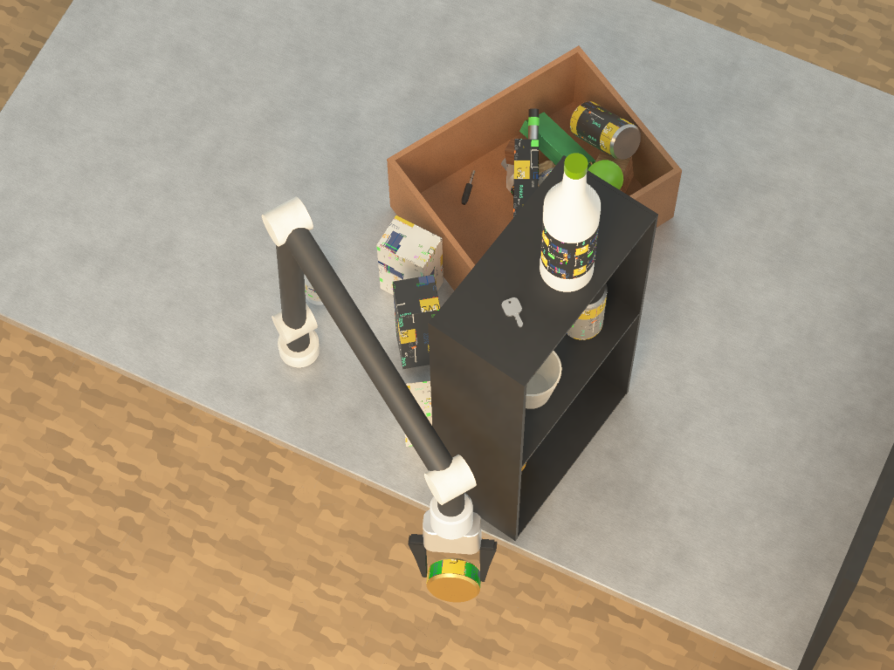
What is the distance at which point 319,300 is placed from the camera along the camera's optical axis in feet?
12.199

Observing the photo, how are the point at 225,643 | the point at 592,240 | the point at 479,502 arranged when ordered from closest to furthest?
1. the point at 592,240
2. the point at 479,502
3. the point at 225,643

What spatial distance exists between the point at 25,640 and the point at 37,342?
0.628 m

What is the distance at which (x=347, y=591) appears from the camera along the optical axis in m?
4.160

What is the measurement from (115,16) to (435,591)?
1296 mm

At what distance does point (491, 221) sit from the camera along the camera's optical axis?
3.797 metres

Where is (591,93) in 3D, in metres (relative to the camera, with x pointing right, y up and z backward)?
(0.254, 0.425, -3.795)

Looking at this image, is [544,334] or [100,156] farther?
[100,156]

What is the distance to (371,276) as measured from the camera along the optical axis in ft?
12.327

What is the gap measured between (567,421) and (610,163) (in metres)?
0.443

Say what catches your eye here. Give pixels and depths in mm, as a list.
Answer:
- plug (467, 189): 3809 mm

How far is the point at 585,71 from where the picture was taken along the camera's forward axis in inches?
148.16

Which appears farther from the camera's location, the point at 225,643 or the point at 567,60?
the point at 225,643

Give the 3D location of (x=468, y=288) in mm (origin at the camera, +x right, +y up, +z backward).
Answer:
(30, 66, -3030)

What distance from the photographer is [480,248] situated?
3.775 metres

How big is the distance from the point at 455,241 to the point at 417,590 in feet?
2.835

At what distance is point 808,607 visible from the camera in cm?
349.9

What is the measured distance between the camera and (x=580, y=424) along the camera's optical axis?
3630 millimetres
